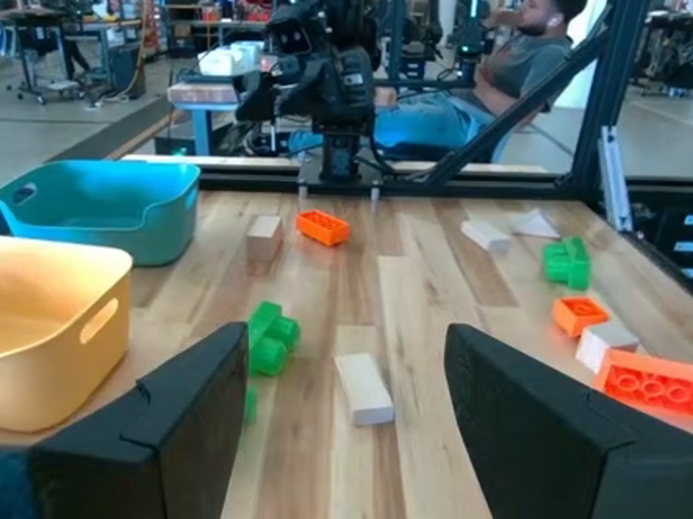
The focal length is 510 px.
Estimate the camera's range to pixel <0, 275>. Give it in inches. 16.7 inches
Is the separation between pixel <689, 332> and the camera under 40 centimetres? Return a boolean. false
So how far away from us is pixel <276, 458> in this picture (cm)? 32.4 centimetres
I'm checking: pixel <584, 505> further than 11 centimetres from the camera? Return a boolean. false
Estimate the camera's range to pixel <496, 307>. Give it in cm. 50.2 centimetres
